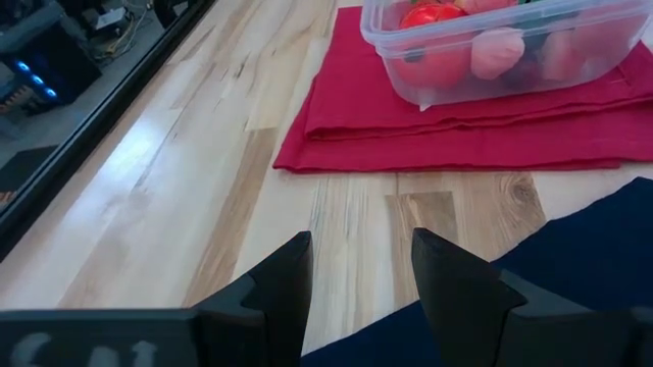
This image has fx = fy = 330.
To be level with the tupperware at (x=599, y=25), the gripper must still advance 9.8 cm.
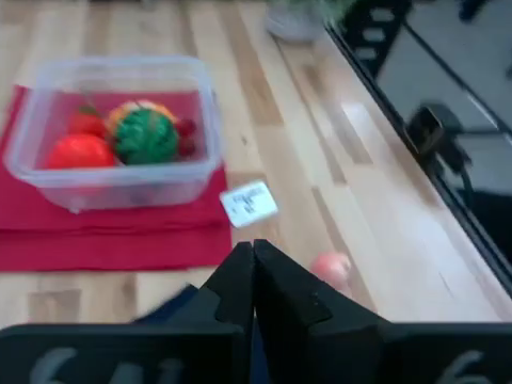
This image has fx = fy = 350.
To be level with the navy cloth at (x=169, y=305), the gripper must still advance 12.9 cm.
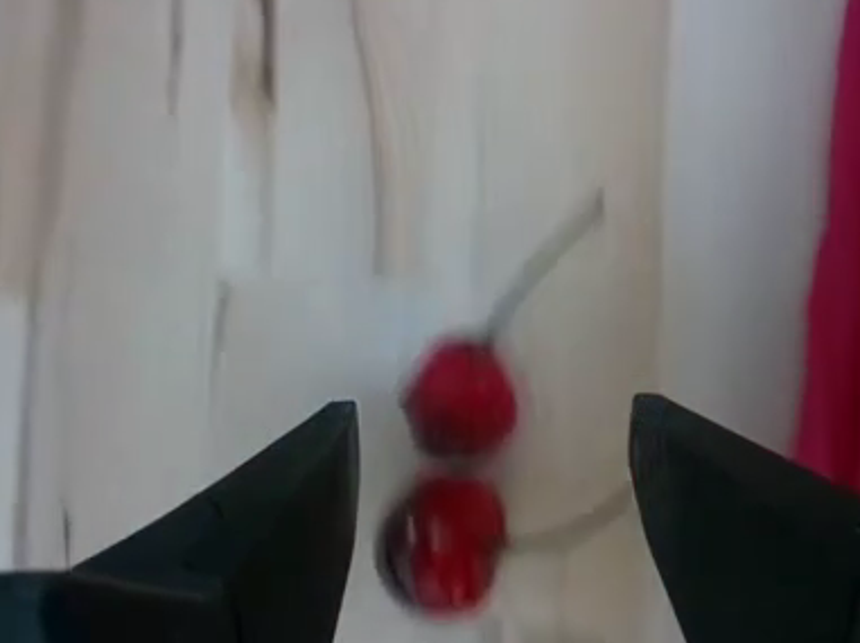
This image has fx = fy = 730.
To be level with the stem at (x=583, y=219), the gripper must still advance 3.6 cm.
